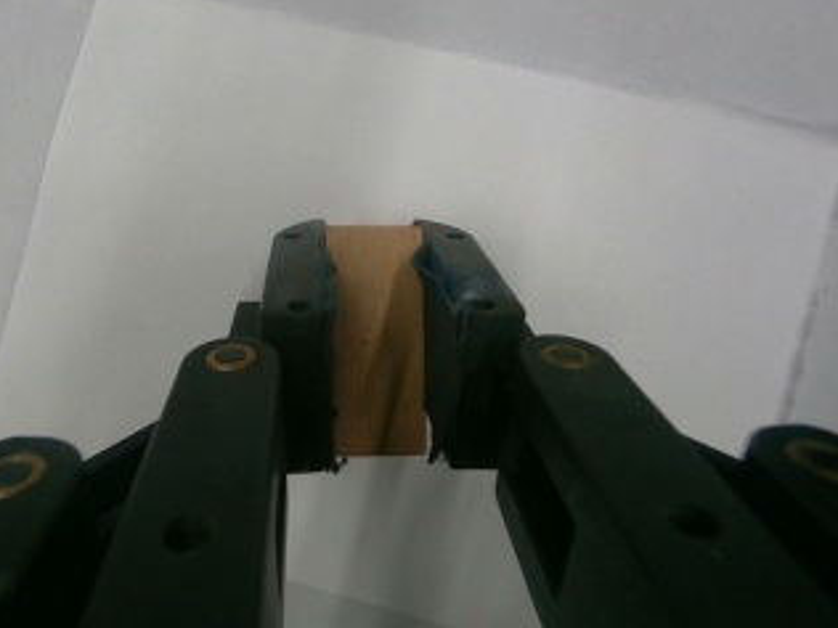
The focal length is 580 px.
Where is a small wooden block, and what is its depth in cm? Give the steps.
Location: (377, 340)
Opposite edges: (375, 225), (378, 453)
Size in pixels = sqrt((378 - 375)**2 + (453 - 225)**2) = 228 px
Real size ~ 4.0 cm
Distance from the camera = focal length * real size / size in pixels = 580 * 4.0 / 228 = 10.2 cm
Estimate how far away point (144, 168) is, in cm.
11.4
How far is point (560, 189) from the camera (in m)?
0.109
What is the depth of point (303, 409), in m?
0.084
